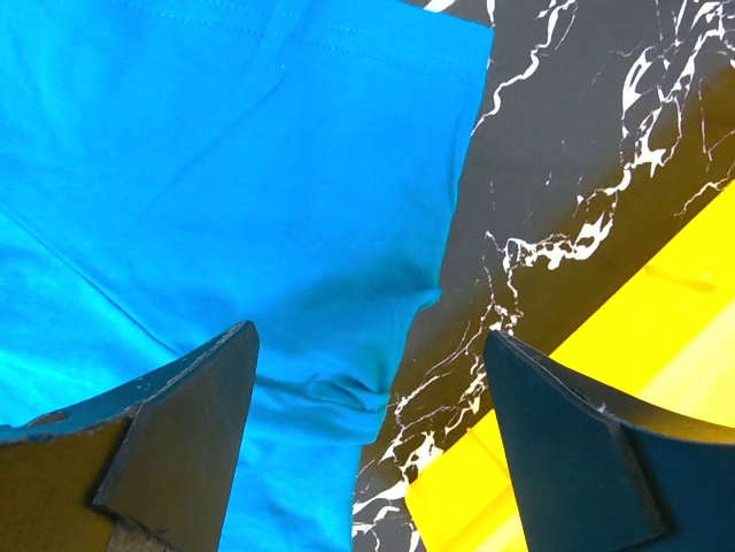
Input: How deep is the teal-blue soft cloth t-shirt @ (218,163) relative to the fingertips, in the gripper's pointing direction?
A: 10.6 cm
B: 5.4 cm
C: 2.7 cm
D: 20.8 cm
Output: B
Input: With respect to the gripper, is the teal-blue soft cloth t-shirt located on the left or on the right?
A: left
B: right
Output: A
